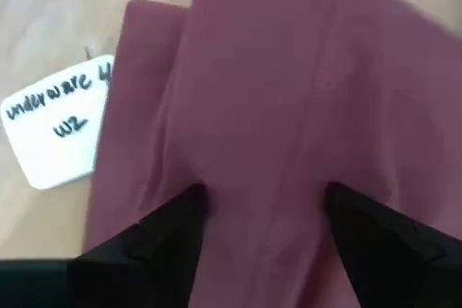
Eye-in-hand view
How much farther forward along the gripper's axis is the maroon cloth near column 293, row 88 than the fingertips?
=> 0.5 centimetres
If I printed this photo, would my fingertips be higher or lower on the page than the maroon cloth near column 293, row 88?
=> Lower
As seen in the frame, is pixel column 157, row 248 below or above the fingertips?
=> Below
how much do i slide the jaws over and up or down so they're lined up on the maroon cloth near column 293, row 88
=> Right by 0.9 centimetres / up by 3.7 centimetres
